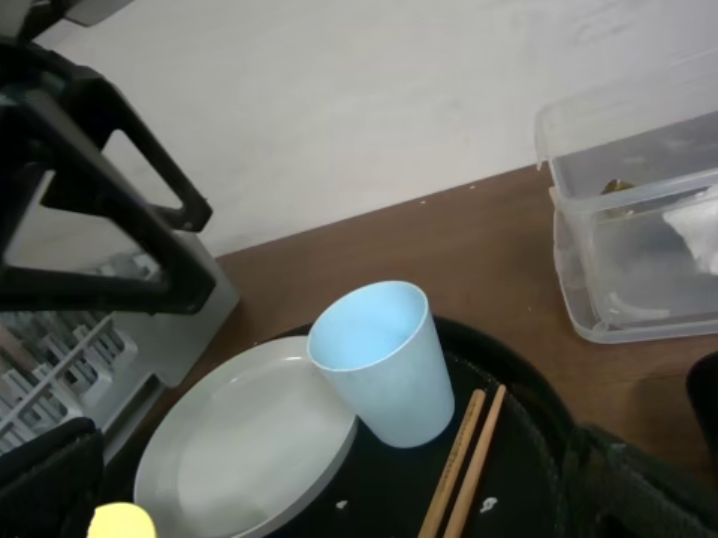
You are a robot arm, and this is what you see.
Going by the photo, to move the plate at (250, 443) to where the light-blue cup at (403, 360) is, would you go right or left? right
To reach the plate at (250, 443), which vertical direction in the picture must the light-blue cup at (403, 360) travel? down
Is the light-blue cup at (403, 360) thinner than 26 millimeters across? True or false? False
